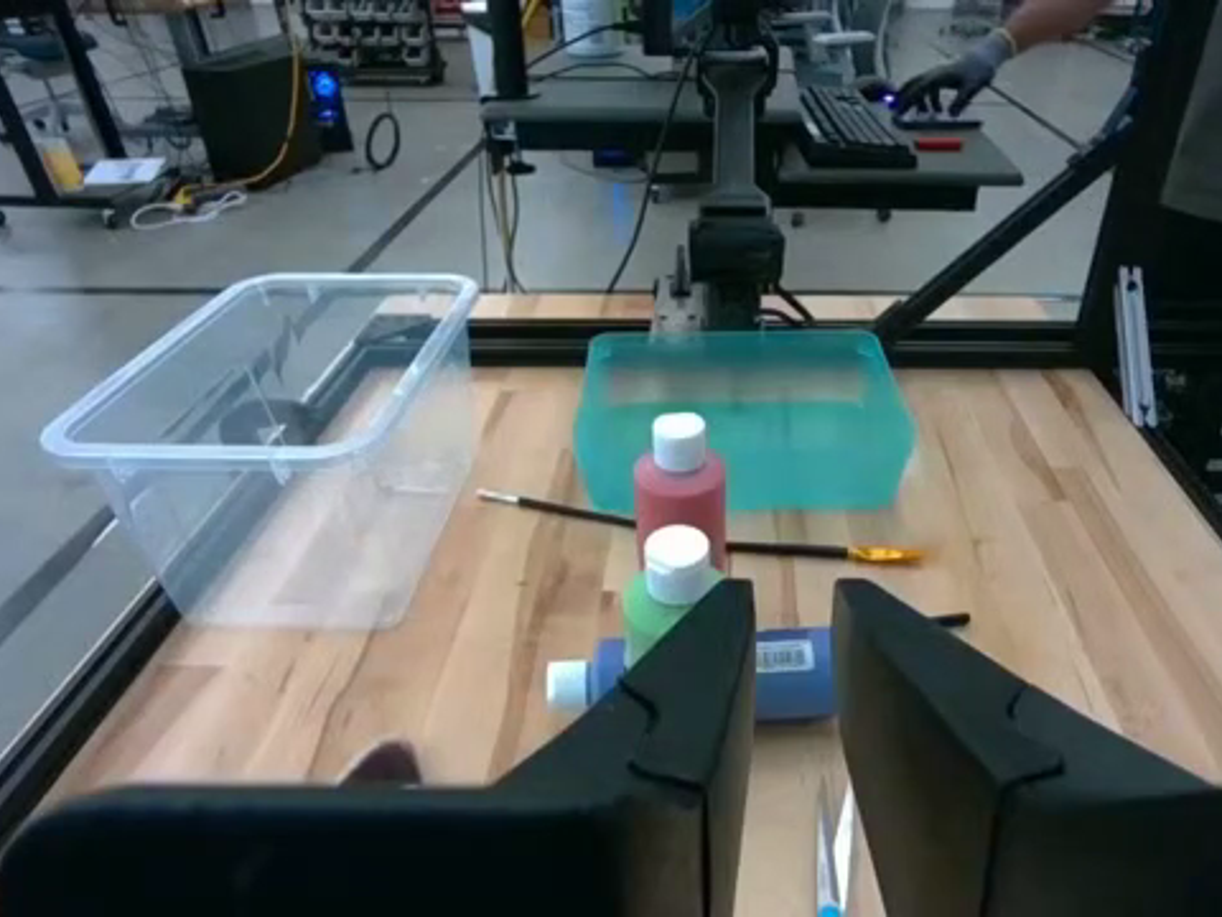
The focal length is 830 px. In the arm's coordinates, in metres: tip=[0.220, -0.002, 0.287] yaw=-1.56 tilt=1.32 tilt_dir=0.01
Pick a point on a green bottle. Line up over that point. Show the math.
Green bottle: at (678, 574)
Spot straight below the gripper: below the picture
Gap right in the picture ≈ -0.029 m
Gap up in the picture ≈ 0.172 m
Picture right, in the arm's axes = (cos(yaw), sin(yaw)) = (cos(-1.56), sin(-1.56)) = (0.011, -1.000)
Picture up, in the arm's axes = (-sin(yaw), cos(yaw)) = (1.000, 0.011)
Move = gap right × picture right + gap up × picture up = -0.029 × (0.011, -1.000) + 0.172 × (1.000, 0.011) = (0.172, 0.031) m
Goal = tip + move = (0.220, -0.002) + (0.172, 0.031) = (0.392, 0.029) m
Distance to move = √(0.172² + 0.031²) = 0.175 m
Already lined up (within 0.02 m)? 0.175 ≥ 0.02, so no
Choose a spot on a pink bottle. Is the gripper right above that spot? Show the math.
Pink bottle: at (678, 469)
Spot straight below the gripper: below the picture
Gap right in the picture ≈ -0.034 m
Gap up in the picture ≈ 0.270 m
Picture right, in the arm's axes = (cos(yaw), sin(yaw)) = (cos(-1.56), sin(-1.56)) = (0.011, -1.000)
Picture up, in the arm's axes = (-sin(yaw), cos(yaw)) = (1.000, 0.011)
Move = gap right × picture right + gap up × picture up = -0.034 × (0.011, -1.000) + 0.270 × (1.000, 0.011) = (0.270, 0.037) m
Goal = tip + move = (0.220, -0.002) + (0.270, 0.037) = (0.490, 0.035) m
Distance to move = √(0.270² + 0.037²) = 0.273 m
Lined up (within 0.02 m)? 0.273 ≥ 0.02, so no
